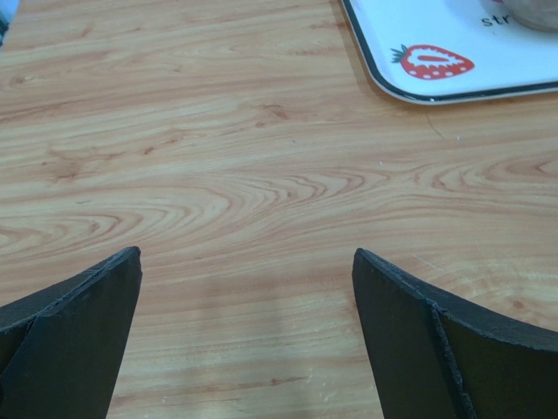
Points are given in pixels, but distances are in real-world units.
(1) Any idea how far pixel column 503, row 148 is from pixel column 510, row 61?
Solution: About 9.6cm.
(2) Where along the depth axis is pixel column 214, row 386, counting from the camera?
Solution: About 21.7cm.
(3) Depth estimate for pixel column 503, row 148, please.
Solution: About 29.9cm.
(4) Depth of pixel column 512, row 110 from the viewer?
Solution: About 31.8cm.
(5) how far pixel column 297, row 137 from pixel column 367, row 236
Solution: About 10.1cm.
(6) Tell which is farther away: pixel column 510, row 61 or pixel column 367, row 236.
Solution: Pixel column 510, row 61.
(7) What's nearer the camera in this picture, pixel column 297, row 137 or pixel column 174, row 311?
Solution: Pixel column 174, row 311.
